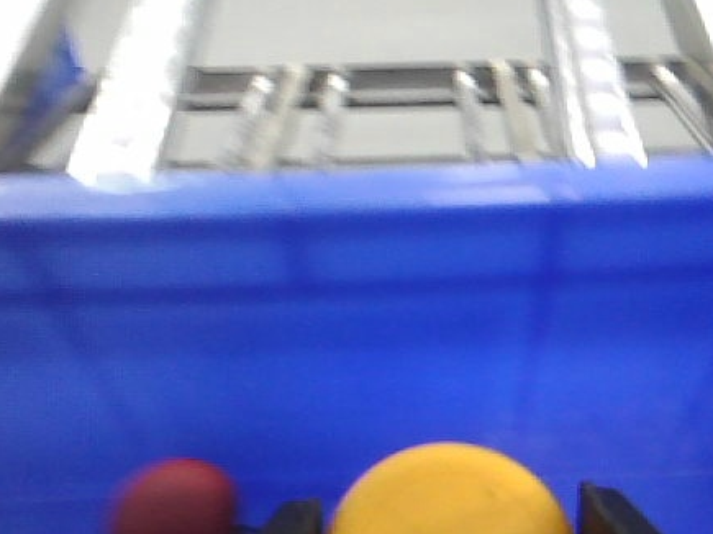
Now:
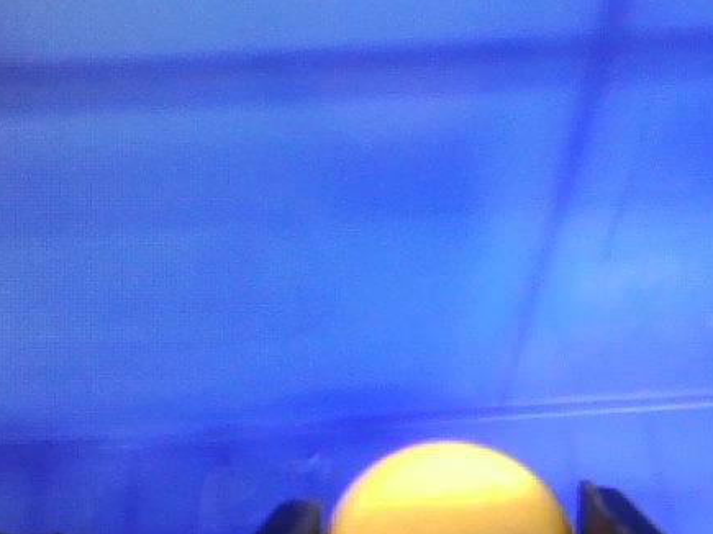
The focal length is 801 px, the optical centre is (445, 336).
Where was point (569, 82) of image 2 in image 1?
[537, 285]
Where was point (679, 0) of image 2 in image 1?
[577, 257]
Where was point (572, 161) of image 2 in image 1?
[543, 317]
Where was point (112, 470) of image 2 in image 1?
hidden
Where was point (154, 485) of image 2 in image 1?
hidden
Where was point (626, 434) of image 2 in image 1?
hidden
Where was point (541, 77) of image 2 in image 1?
[525, 283]
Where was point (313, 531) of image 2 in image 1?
on the gripper
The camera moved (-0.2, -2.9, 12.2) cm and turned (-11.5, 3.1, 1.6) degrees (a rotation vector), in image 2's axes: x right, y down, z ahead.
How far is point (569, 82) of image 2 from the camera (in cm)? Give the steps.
Match in image 1: (537, 285)
Lens distortion: small
Without the rotation = (537, 285) rotated by (11.5, -3.1, -1.6) degrees = (492, 118)
Shift in x = 492 - 569 = -77 px
Pixels from centre = 492 - 445 = 47 px
Depth = (focal length · move right - pixels from centre · move ahead) / shift = (801 · (-0.2) - 47 · 12.2) / (-77) = (-160.2 - 573.4) / (-77) = -733.6 / (-77) = 9.5 cm
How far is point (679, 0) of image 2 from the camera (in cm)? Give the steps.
Match in image 1: (577, 257)
Lens distortion: small
Without the rotation = (577, 257) rotated by (11.5, -3.1, -1.6) degrees = (533, 87)
Shift in x = 533 - 679 = -146 px
Pixels from centre = 533 - 445 = 88 px
Depth = (focal length · move right - pixels from centre · move ahead) / shift = (801 · (-0.2) - 88 · 12.2) / (-146) = (-160.2 - 1073.6) / (-146) = -1233.8 / (-146) = 8.5 cm
